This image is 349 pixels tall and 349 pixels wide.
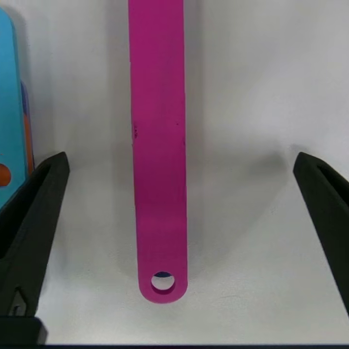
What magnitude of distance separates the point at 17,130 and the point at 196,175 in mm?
71

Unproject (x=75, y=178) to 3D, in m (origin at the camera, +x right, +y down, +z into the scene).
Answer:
(-0.041, 0.002, 0.127)

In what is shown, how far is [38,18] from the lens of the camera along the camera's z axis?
4.68 inches

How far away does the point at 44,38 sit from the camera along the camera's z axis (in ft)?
0.39

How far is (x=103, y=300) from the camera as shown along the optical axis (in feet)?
0.44

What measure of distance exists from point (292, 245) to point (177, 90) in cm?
8.2

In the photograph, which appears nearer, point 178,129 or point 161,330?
point 178,129

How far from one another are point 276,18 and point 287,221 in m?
0.08

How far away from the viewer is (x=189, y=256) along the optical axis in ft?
0.44

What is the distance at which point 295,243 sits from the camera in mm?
137

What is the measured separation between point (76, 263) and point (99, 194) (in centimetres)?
3.1

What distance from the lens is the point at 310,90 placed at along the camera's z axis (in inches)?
5.14

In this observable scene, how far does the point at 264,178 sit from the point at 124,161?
58 mm

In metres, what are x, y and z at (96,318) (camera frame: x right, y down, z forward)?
(-0.034, 0.063, 0.135)

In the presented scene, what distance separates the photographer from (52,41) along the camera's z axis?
120 mm

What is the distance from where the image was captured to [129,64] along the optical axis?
0.406ft

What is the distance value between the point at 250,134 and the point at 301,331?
91 millimetres

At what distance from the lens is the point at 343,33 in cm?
12.9

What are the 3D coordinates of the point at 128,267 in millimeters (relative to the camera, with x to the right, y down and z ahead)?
(-20, 40, 134)

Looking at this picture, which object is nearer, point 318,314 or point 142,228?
point 142,228
